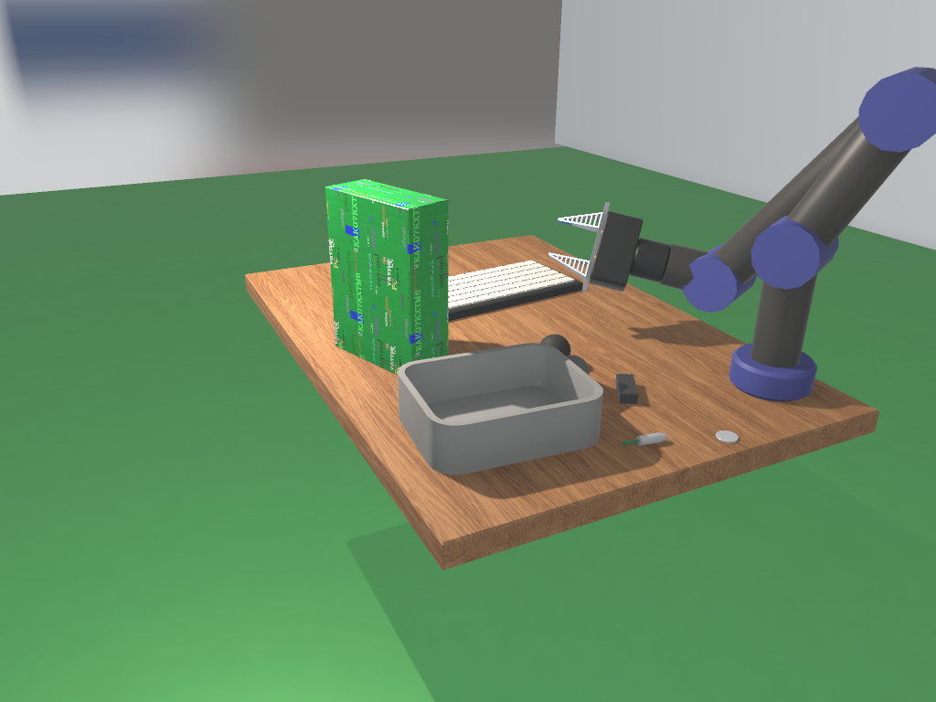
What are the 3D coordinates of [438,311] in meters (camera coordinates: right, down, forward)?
(-0.035, -0.047, 0.939)

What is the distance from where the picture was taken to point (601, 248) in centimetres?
102.8

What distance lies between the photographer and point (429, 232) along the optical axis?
88.9 centimetres

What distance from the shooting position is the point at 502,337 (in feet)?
3.499

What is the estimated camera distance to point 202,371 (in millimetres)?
2511

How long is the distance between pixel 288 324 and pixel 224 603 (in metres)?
0.752

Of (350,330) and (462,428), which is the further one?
(350,330)

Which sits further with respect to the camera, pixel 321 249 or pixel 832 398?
pixel 321 249

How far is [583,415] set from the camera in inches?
31.27

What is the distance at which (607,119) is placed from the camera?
18.479ft

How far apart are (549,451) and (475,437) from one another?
3.42 inches

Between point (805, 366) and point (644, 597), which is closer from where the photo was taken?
point (805, 366)

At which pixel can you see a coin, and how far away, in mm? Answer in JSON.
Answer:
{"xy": [727, 436], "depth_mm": 833}

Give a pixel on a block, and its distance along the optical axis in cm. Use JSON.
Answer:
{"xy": [626, 388], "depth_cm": 90.4}

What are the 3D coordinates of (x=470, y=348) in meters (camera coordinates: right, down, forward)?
(0.003, -0.003, 1.033)

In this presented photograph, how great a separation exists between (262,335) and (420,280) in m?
1.989

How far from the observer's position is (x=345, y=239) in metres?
0.951

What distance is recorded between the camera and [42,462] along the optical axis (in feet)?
6.658

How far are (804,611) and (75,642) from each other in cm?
139.5
